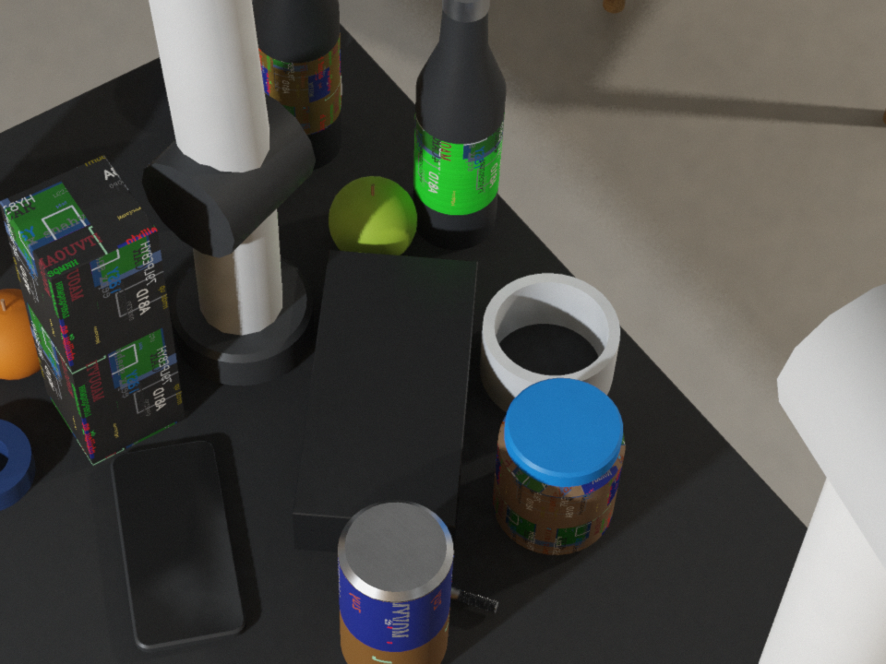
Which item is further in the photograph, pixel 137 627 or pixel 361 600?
pixel 137 627

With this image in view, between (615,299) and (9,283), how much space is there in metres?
0.978

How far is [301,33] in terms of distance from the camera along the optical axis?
1.307 metres

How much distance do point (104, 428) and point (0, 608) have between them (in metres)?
0.130

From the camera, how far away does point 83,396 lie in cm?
120.9

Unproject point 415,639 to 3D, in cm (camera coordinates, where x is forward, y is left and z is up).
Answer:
(113.5, 1.6, -17.9)

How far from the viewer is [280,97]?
4.460 feet

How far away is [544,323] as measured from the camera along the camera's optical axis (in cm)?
134.9

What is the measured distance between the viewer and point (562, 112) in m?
2.360

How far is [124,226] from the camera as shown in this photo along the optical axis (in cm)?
113.0

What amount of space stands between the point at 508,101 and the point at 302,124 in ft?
3.320

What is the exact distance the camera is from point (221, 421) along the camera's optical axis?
1296 mm

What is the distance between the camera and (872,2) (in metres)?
2.482

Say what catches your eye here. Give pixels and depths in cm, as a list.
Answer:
- jar (558, 466): 116.8 cm

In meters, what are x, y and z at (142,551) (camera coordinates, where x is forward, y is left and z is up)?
(1.228, 0.189, -0.139)

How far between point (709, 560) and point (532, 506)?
0.430 ft

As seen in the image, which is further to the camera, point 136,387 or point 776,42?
point 776,42

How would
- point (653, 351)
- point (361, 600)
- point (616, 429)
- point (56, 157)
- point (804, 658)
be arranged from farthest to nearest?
point (653, 351), point (56, 157), point (616, 429), point (361, 600), point (804, 658)
